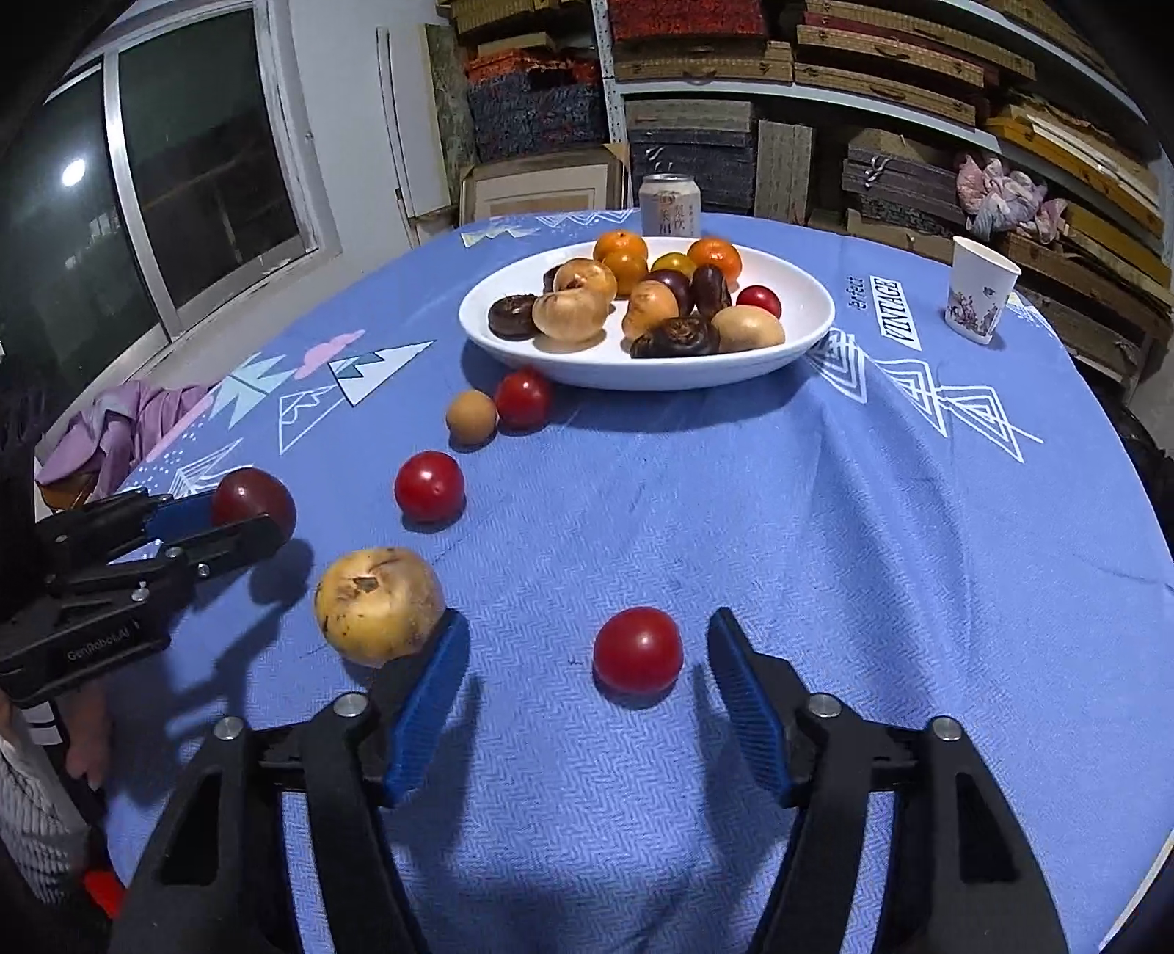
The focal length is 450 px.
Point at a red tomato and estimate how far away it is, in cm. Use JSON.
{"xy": [637, 643], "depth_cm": 12.6}
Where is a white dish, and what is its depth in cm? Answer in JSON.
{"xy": [605, 365], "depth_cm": 20.4}
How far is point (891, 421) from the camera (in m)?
0.206
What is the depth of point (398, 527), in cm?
19.9
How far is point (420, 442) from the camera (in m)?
0.243
